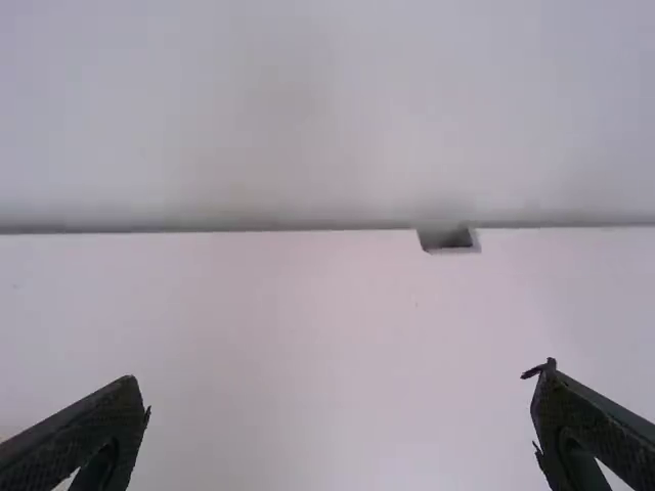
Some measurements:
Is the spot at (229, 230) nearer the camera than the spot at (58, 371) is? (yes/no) No
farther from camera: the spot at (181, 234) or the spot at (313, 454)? The spot at (181, 234)
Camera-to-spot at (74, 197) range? 37.3cm
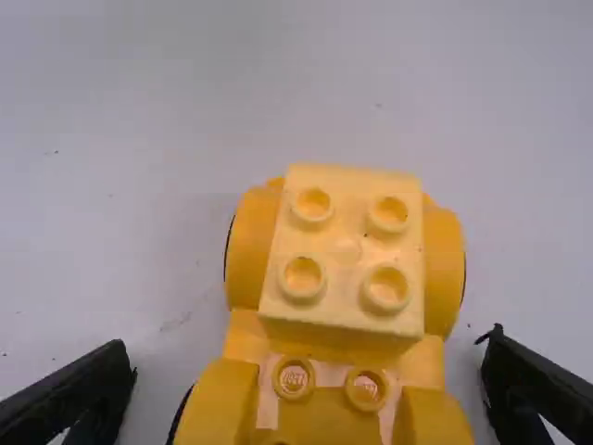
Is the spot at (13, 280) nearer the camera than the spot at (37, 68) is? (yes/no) Yes
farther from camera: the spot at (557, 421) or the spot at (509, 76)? The spot at (509, 76)
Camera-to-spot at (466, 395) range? 9.7cm
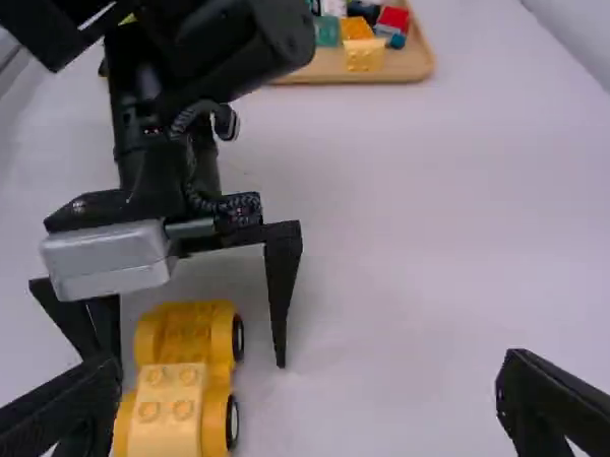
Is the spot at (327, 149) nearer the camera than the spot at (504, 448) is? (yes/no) No
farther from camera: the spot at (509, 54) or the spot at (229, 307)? The spot at (509, 54)
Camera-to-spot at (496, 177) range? 34.7cm
